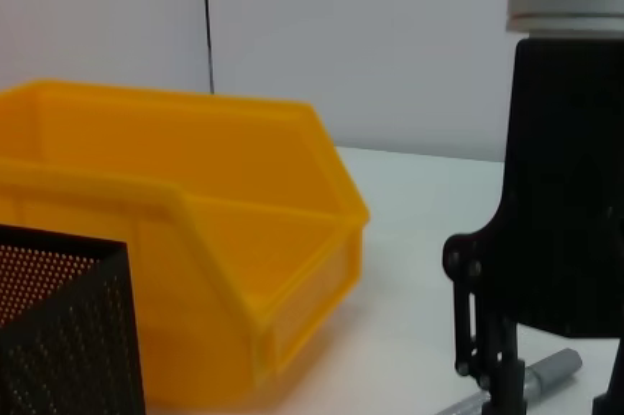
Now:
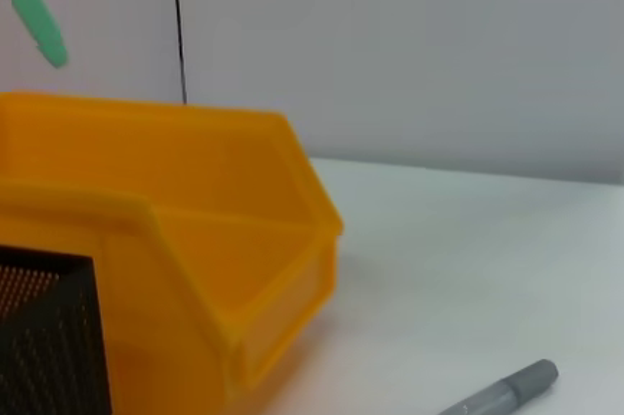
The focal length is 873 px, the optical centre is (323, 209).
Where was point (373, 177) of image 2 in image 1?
[398, 166]
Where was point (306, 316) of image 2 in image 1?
[332, 303]
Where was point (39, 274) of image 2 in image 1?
[74, 259]
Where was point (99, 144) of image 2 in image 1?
[130, 132]
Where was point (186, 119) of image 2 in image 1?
[215, 108]
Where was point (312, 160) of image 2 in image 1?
[338, 149]
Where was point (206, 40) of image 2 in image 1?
[233, 30]
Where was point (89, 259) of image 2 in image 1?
[123, 244]
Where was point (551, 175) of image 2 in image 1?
hidden
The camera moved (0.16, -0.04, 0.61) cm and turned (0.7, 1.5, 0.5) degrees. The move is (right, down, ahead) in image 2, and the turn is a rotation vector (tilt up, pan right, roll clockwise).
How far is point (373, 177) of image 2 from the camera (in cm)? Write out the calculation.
In image 1: (398, 166)
Lens distortion: small
Without the rotation = (398, 166) rotated by (-0.7, -1.5, -0.5) degrees = (375, 176)
Shift in x = 375 − 373 = 2 px, too small to triangulate
Estimated depth ≈ 75.4 cm
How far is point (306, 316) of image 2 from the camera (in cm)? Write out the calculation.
In image 1: (332, 303)
Lens distortion: small
Without the rotation = (332, 303) rotated by (-0.7, -1.5, -0.5) degrees = (310, 314)
Shift in x = 310 − 306 = 4 px, too small to triangulate
Estimated depth ≈ 44.6 cm
